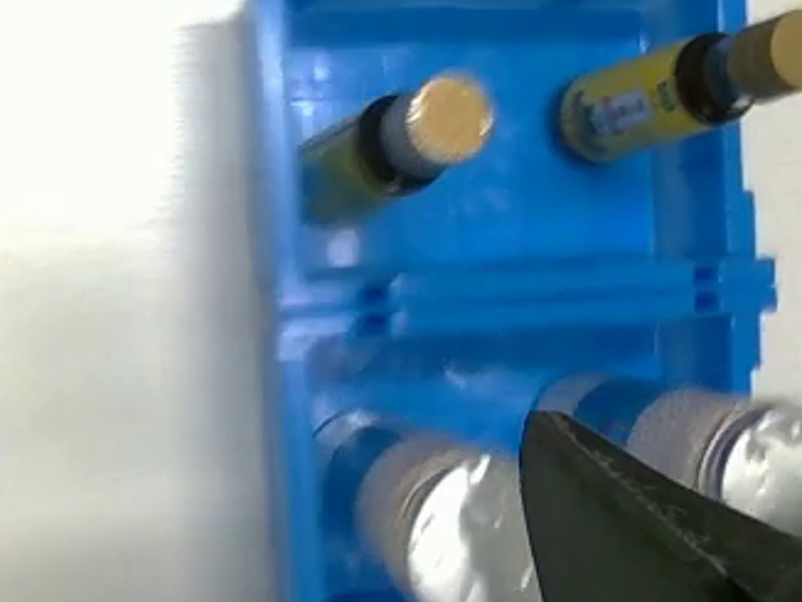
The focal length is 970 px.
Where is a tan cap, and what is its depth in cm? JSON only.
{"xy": [781, 55], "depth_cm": 33.0}
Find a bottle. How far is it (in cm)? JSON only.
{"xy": [687, 89], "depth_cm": 37.4}
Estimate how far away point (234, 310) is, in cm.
45.0
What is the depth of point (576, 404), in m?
0.445
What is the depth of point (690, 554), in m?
0.088
